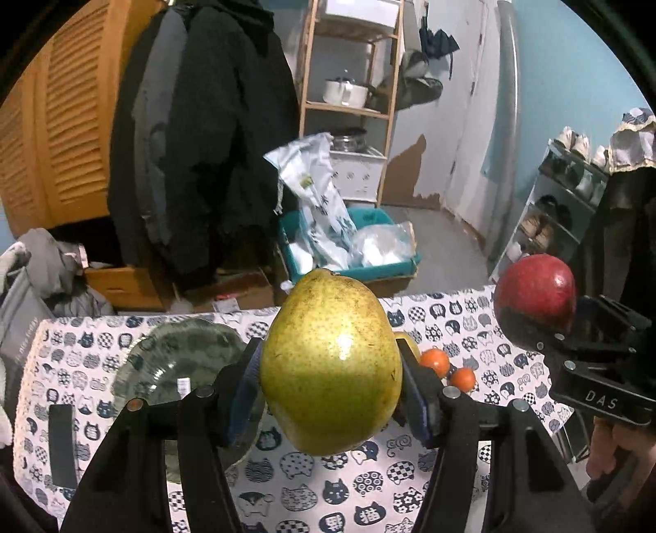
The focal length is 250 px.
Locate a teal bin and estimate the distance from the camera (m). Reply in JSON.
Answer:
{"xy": [349, 250], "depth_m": 0.657}

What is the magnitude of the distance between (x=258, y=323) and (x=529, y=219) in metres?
1.314

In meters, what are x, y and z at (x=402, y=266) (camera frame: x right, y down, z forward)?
(0.201, -0.026, 0.640)

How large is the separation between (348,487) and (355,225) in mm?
721

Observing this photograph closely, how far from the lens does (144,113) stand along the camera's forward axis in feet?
1.141

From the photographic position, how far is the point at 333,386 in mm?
77

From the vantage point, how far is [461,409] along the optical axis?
64 millimetres

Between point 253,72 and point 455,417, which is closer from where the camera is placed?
point 455,417

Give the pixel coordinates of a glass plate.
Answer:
(172,365)

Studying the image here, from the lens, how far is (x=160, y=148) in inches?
15.86

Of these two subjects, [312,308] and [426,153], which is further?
[426,153]

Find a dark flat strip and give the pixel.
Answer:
(62, 443)

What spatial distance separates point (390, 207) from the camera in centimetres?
179.9

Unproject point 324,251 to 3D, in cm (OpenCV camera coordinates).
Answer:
(-0.5, -6.2, 63.1)

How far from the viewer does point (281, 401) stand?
0.265 ft

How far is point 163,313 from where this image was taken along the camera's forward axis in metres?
0.811

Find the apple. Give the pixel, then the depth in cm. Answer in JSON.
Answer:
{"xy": [535, 291], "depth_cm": 11.7}

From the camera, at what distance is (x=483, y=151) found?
55.03 inches

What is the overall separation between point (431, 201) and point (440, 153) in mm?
407

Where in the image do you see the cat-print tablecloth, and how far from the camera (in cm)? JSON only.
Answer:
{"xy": [410, 484], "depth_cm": 23.5}

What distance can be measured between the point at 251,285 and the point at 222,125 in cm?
50.1

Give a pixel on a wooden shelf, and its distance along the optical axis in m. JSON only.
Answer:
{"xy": [347, 108], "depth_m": 0.655}
